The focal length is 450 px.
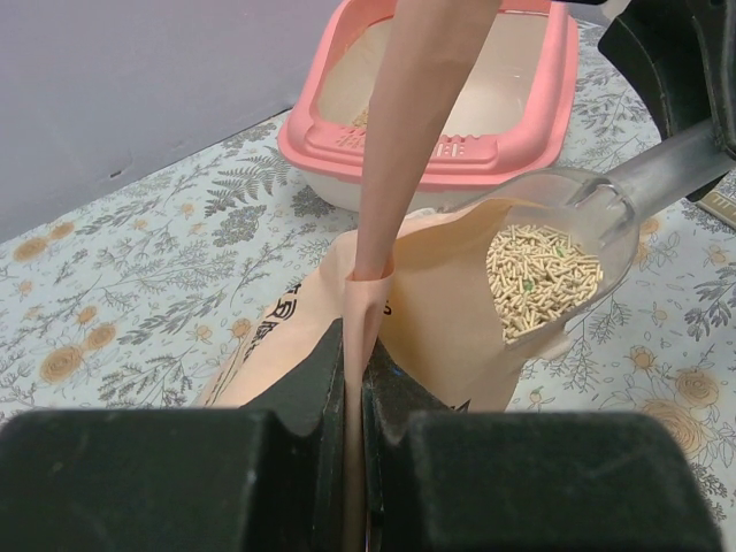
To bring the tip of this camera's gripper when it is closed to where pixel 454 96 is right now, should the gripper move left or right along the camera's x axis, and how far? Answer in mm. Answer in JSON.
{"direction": "right", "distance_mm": 20}

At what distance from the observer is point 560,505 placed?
2.9 centimetres

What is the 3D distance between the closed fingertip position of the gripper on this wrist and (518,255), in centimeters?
8.1

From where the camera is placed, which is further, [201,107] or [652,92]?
[201,107]

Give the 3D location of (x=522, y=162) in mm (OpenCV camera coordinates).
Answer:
(138, -99, 379)

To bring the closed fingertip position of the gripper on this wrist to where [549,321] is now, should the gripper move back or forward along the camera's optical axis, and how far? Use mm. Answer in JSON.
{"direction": "forward", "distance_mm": 23}

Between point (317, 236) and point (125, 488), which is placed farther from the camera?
point (317, 236)

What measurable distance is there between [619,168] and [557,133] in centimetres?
23.6

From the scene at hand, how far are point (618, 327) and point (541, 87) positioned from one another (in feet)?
0.718

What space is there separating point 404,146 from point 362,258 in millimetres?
26

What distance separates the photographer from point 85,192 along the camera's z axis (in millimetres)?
597

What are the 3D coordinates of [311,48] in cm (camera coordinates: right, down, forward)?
(-7.1, -34.4, 66.7)

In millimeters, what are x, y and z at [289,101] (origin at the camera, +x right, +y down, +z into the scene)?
(-108, -277, 697)

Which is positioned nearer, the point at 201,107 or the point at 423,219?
the point at 423,219

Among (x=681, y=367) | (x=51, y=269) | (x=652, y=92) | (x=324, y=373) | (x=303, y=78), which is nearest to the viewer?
(x=324, y=373)

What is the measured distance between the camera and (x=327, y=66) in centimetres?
48.7

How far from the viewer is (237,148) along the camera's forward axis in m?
0.615

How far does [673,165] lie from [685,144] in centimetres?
1.3

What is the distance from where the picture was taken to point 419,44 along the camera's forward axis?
0.078 meters

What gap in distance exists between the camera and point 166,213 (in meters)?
0.546

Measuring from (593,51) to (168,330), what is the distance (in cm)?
68.8

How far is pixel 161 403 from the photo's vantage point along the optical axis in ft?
1.245

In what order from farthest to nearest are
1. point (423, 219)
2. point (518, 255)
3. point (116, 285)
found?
1. point (116, 285)
2. point (518, 255)
3. point (423, 219)

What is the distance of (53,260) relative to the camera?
1.705ft

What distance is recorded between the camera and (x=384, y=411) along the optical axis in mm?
78

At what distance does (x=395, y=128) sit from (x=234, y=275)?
40.1 centimetres

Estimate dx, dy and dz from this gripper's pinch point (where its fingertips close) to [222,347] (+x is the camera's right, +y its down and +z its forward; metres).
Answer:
(-0.122, 0.043, 0.258)
